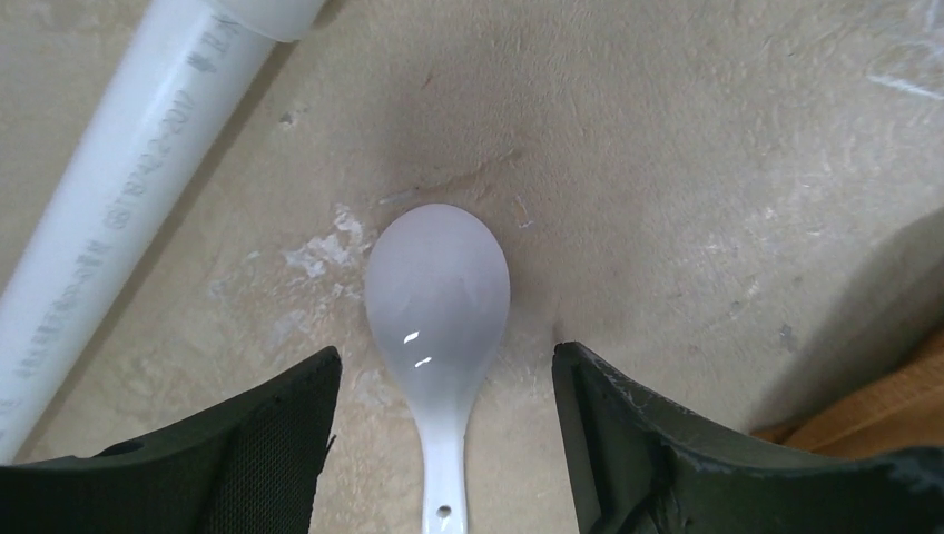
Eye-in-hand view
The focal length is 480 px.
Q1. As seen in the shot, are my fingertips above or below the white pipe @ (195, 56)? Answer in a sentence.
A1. In the shot, the fingertips are below the white pipe @ (195, 56).

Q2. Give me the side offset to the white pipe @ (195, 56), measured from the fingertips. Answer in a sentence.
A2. Relative to the jaws, the side-to-side position of the white pipe is 5.6 cm left.

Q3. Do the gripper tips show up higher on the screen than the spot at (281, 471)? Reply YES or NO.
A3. YES.

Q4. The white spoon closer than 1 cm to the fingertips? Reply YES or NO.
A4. NO

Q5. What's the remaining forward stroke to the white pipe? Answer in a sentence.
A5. For the fingertips to be even with the white pipe, the arm must advance 2.6 cm.

